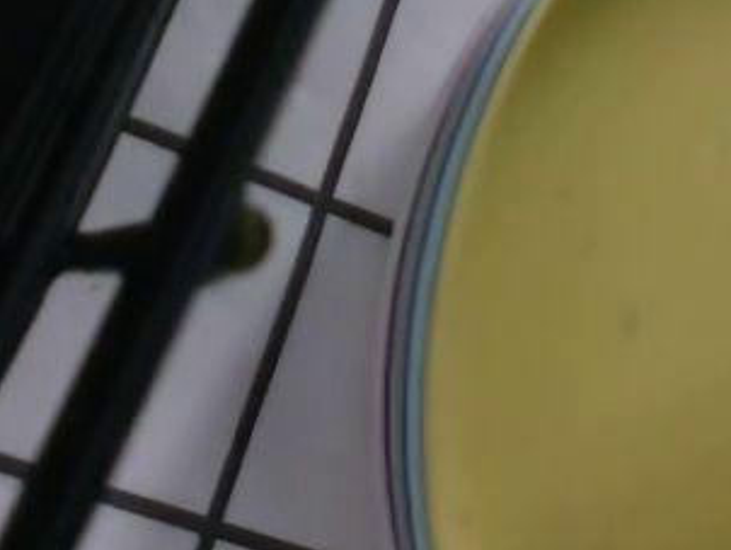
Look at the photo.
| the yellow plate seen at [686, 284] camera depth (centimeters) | 21 |
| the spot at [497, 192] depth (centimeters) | 20 |
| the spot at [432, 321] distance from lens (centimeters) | 18 |
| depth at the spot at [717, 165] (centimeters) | 21 |
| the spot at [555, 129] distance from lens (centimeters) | 20 |
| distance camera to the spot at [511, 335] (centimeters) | 20 |
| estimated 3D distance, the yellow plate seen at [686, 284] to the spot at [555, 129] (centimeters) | 3 |
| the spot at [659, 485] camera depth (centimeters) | 20 |
